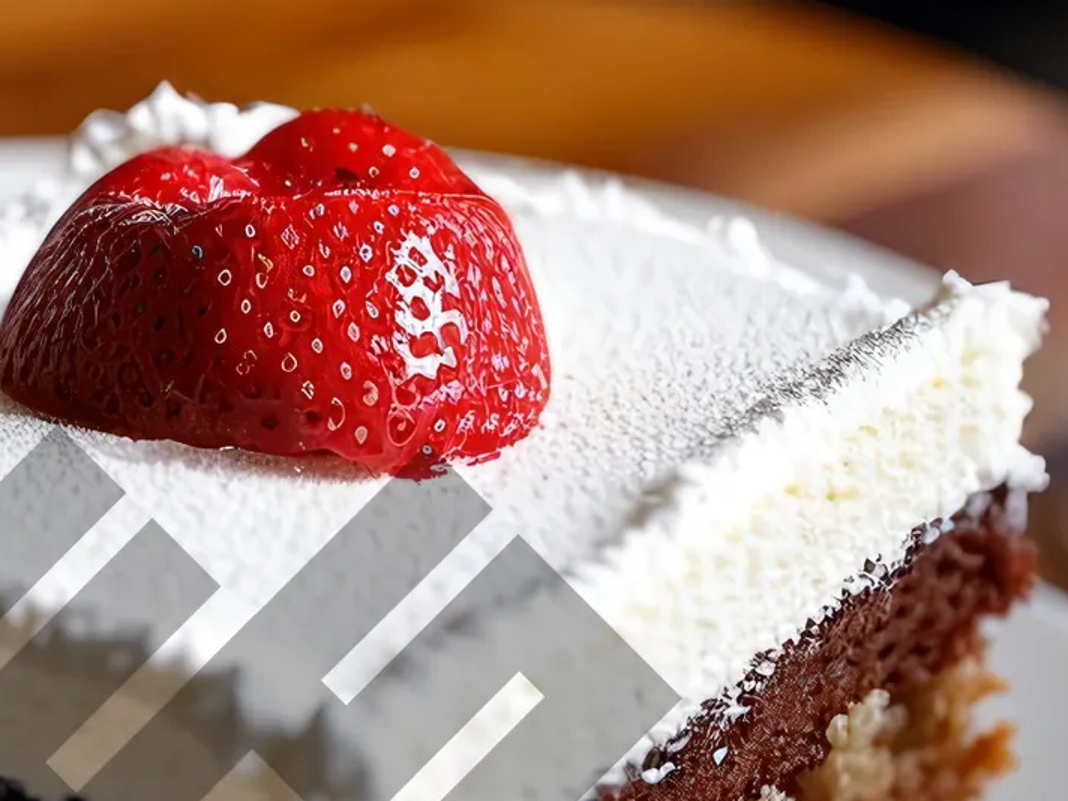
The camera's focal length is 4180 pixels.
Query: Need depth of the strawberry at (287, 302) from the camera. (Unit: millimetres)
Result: The distance between the lens and the strawberry at (287, 302) is 265 mm.
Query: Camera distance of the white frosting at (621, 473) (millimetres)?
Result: The distance from the camera to the white frosting at (621, 473) is 268 mm.
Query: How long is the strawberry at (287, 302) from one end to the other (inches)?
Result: The estimated length of the strawberry at (287, 302) is 1.3 in.
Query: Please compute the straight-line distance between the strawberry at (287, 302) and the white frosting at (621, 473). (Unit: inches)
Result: In the real scene, the strawberry at (287, 302) and the white frosting at (621, 473) are separated by 0.9 in, point to point.
